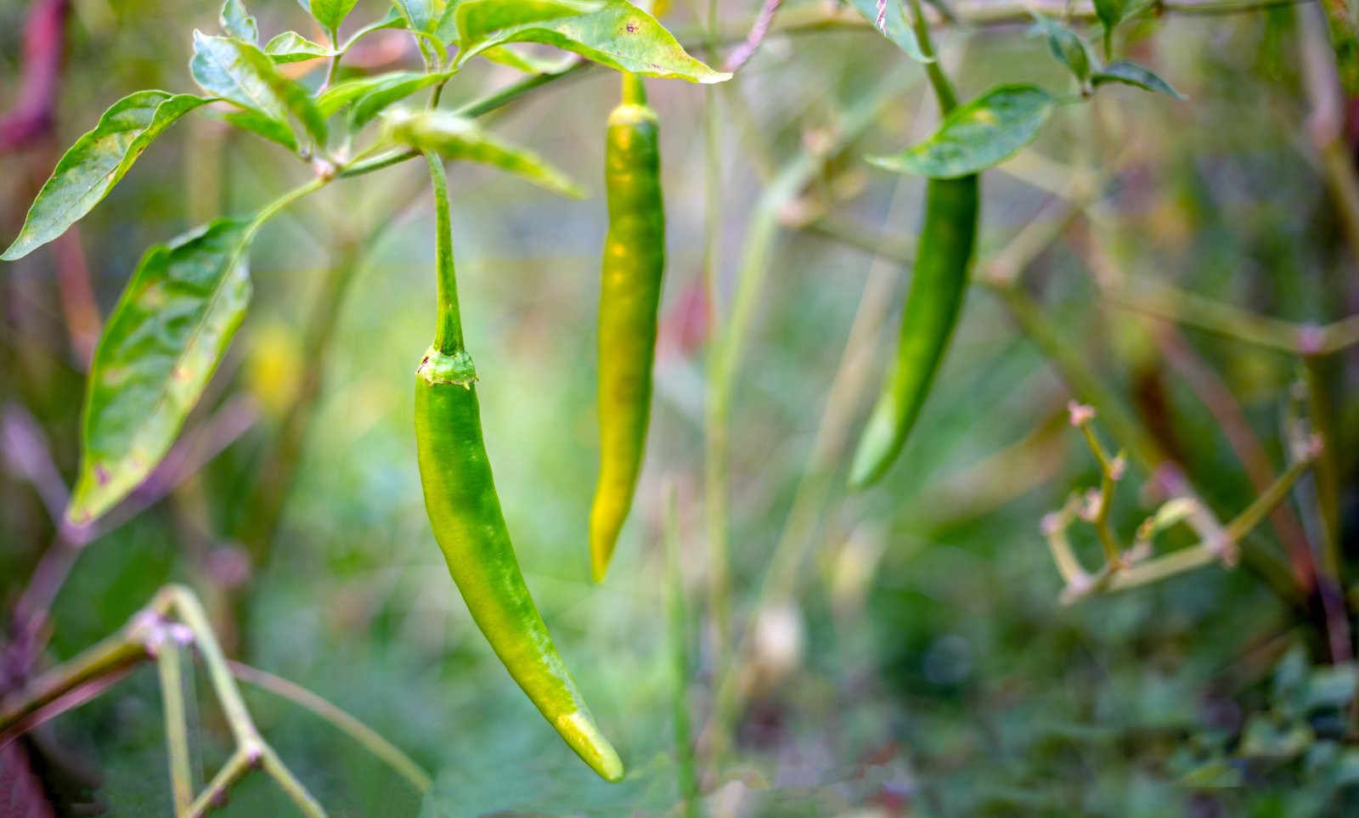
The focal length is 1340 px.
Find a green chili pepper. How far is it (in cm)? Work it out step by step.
Location: (487, 523)
Edges: (427, 154), (606, 779)
Apparent size = sqrt((606 - 427)^2 + (779 - 154)^2) = 650 px
True size: about 9.7 cm
Depth = focal length * true size / apparent size = 1340 * 9.7 / 650 = 20.0 cm
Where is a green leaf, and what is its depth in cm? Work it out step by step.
Location: (156, 358)
Edges: (78, 523), (228, 219)
Apparent size = sqrt((228 - 78)^2 + (523 - 219)^2) = 339 px
True size: about 5.3 cm
Depth = focal length * true size / apparent size = 1340 * 5.3 / 339 = 20.9 cm
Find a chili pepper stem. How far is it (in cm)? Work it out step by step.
Location: (443, 262)
Edges: (435, 154), (452, 352)
Apparent size = sqrt((452 - 435)^2 + (352 - 154)^2) = 199 px
True size: about 2.8 cm
Depth = focal length * true size / apparent size = 1340 * 2.8 / 199 = 18.9 cm
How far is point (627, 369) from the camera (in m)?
0.229
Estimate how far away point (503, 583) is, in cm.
20.2
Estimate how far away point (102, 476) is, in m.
0.211
